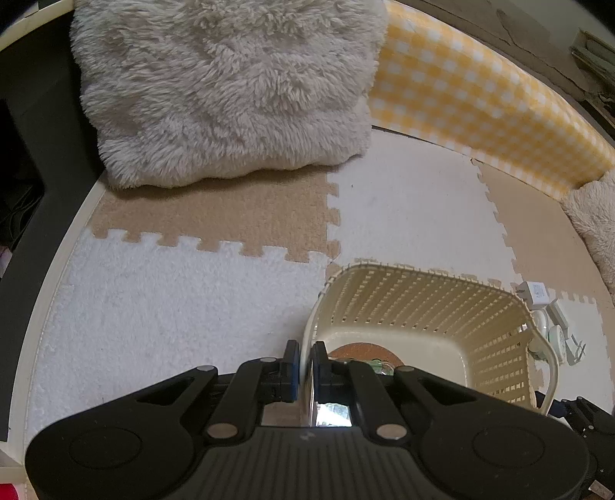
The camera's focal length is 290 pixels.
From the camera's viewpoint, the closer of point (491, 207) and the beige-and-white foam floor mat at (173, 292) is the beige-and-white foam floor mat at (173, 292).
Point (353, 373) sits 3.8 inches from the camera.
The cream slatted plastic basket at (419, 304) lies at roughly 9.1 inches from the camera.
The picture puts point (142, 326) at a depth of 9.1 inches.
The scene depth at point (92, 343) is 8.4 inches.
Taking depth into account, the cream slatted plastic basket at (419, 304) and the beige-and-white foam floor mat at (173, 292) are 8.8 inches apart.
